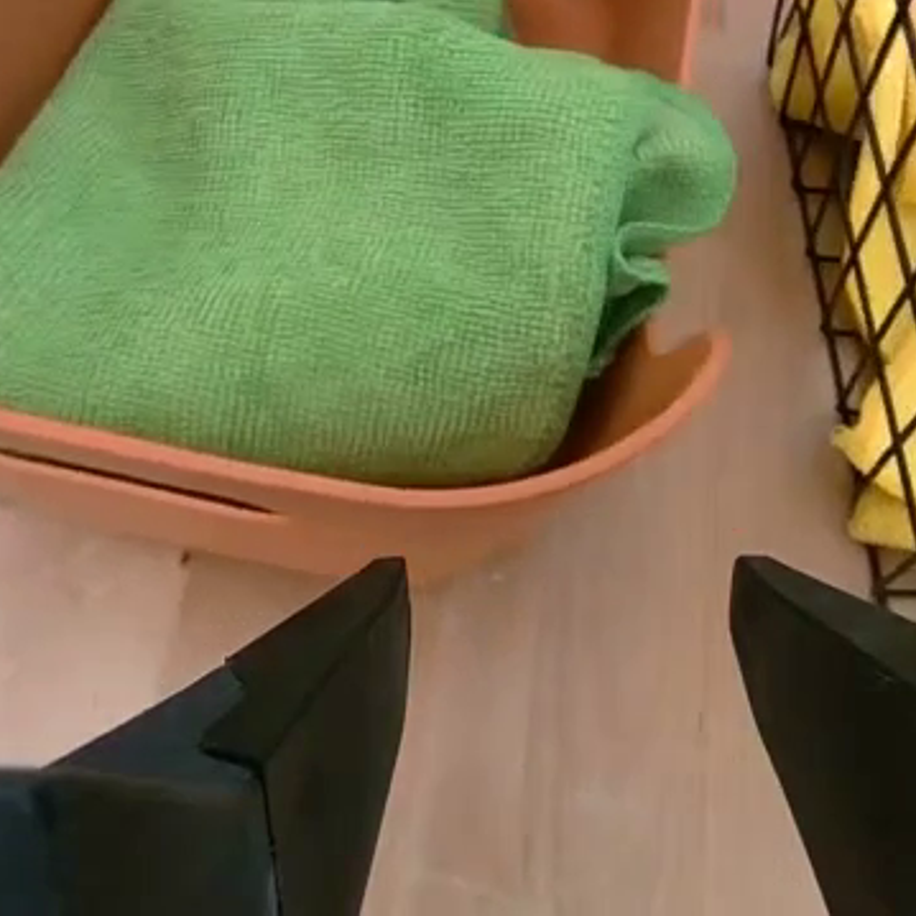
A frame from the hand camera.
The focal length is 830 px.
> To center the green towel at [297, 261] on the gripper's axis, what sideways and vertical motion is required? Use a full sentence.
The gripper should go 5.1 centimeters to the left and 3.7 centimeters up.
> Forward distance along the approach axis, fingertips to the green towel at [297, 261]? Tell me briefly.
About 7.7 centimeters, forward only.
